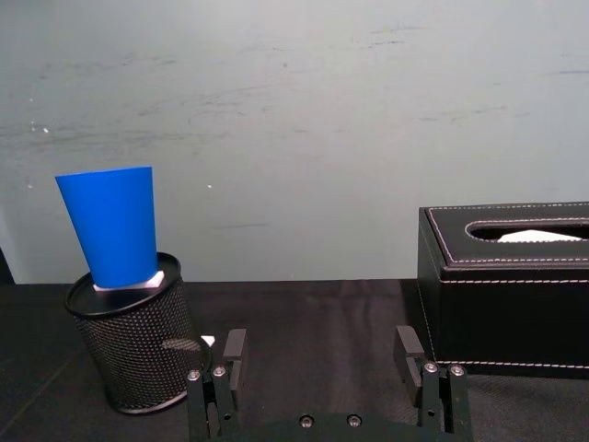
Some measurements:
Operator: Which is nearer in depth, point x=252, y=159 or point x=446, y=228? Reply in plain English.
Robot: I'd say point x=446, y=228.
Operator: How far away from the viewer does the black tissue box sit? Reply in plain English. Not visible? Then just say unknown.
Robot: 25.2 cm.
